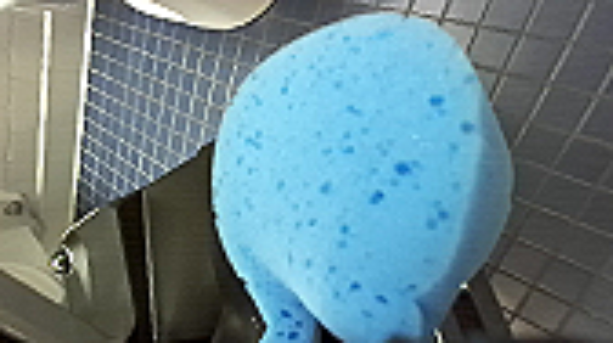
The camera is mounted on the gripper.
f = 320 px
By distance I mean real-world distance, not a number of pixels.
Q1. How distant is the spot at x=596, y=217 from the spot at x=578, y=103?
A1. 14.8 centimeters.

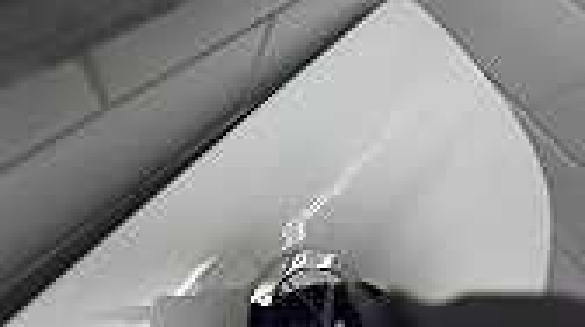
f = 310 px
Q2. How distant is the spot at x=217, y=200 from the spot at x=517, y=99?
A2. 29.5 centimeters.

